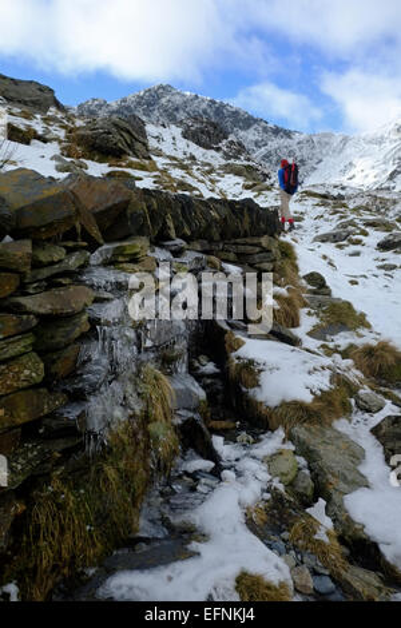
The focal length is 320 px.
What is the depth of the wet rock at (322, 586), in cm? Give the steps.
Edge pixels: (313, 585), (335, 586)
Physical span ≈ 20.4 cm
Span in pixels = √((335 − 313)² + (586 − 585)²) = 22 px
Distance from the camera = focal length × physical span / span in pixels = 320 × 20.4 / 22 = 296.7 cm
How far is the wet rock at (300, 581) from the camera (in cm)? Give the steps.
Edge pixels: (298, 565), (306, 595)
Physical span ≈ 27.7 cm
Span in pixels = √((306 − 298)² + (595 − 565)²) = 31 px
Distance from the camera = focal length × physical span / span in pixels = 320 × 27.7 / 31 = 285.9 cm
